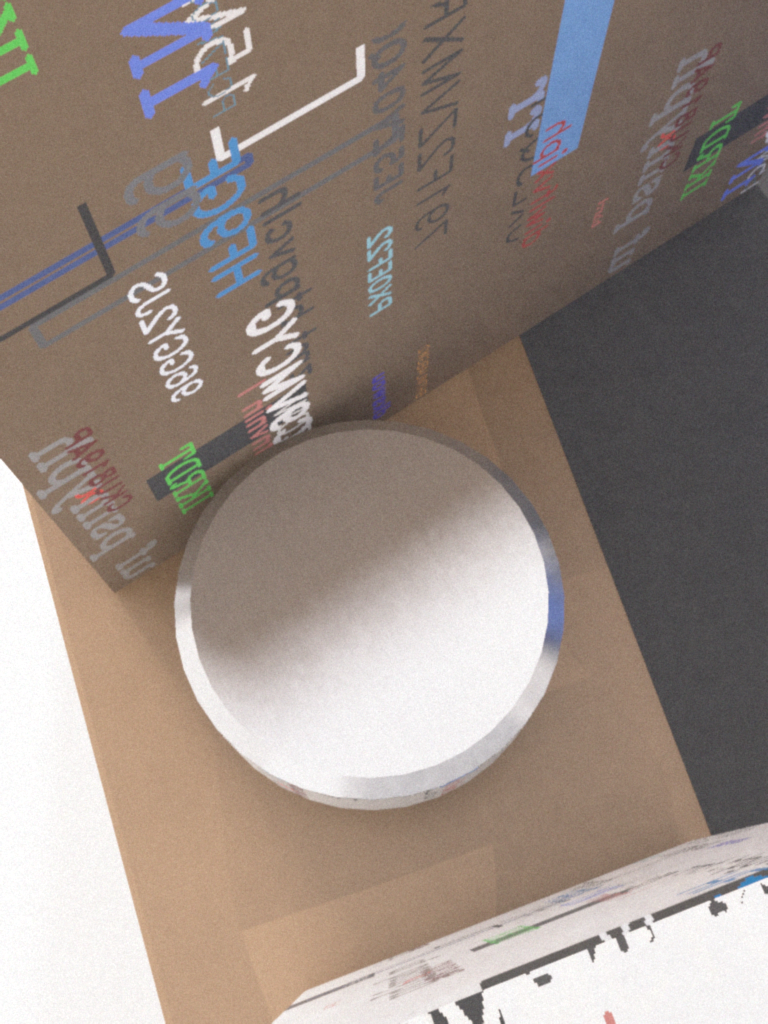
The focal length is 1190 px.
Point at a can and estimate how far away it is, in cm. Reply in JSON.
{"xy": [369, 613], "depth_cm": 25.5}
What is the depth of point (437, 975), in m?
0.150
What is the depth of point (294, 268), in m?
0.212
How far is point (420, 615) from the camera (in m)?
0.255
